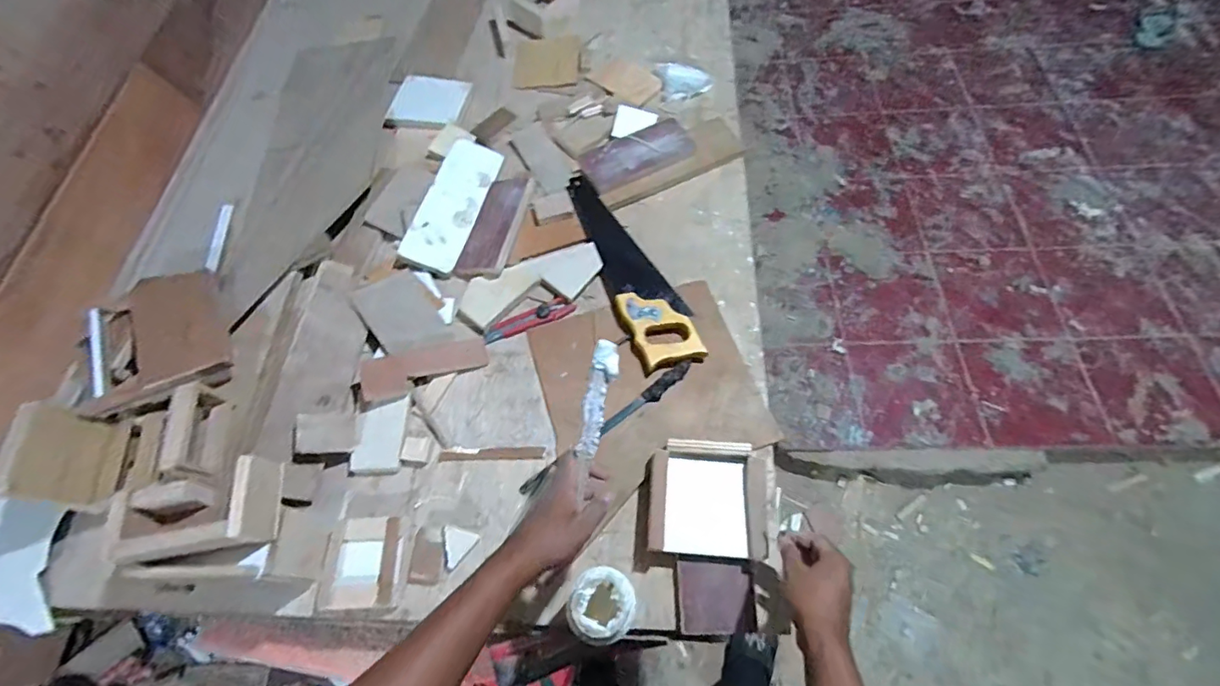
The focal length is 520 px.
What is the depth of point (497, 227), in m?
0.905
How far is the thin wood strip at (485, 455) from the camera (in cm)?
76.1
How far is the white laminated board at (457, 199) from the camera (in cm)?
94.0
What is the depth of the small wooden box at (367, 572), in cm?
68.7
